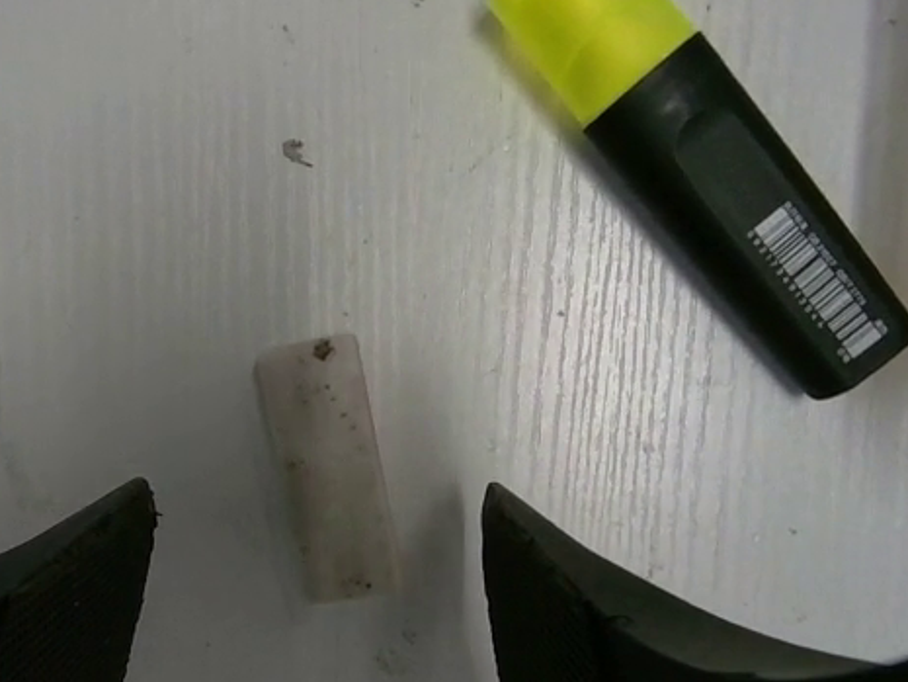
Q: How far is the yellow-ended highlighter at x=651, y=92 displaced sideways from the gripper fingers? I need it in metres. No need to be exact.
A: 0.06 metres to the right
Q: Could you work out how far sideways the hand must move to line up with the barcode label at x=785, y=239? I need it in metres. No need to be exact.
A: 0.09 metres to the right
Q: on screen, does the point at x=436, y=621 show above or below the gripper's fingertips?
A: below
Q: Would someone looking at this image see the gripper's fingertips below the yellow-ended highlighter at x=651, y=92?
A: yes
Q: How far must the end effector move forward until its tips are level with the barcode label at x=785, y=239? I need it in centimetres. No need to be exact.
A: 4 centimetres
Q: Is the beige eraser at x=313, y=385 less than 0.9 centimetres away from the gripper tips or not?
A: no
